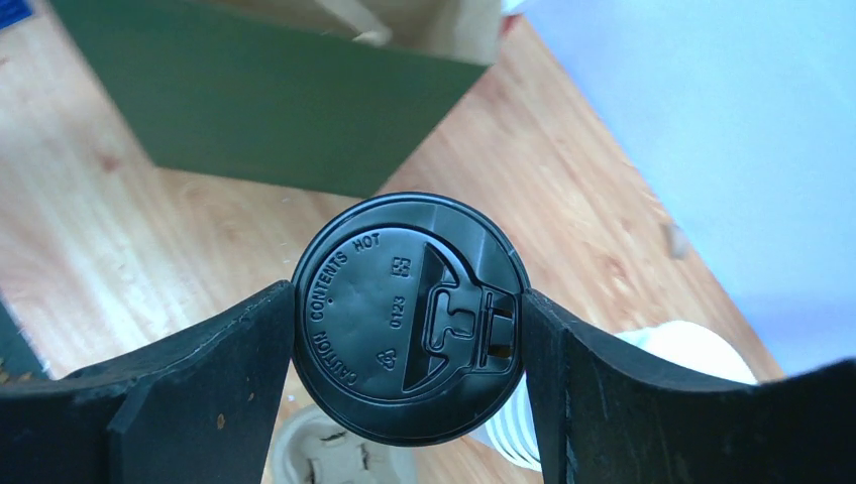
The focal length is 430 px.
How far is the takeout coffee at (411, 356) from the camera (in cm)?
14.0
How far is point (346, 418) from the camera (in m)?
0.139
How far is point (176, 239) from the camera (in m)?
0.403
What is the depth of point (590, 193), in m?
0.602
